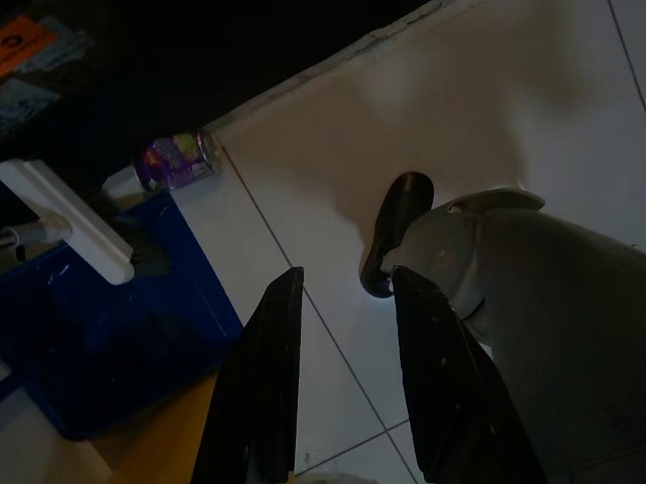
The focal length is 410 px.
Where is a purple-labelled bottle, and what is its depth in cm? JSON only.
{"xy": [173, 162], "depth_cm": 52.7}
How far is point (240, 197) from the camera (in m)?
0.602
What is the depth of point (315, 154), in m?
0.596
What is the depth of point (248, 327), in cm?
8.4
